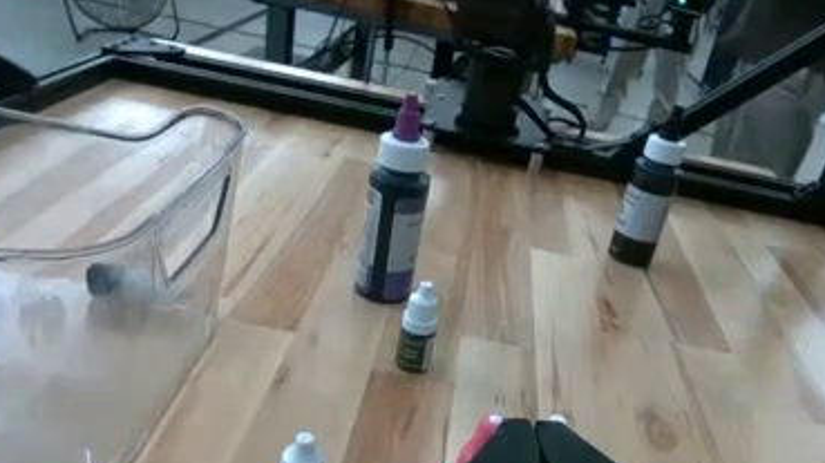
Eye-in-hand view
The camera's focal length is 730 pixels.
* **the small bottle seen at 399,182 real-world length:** 4.6 in
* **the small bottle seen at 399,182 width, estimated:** 1.3 in
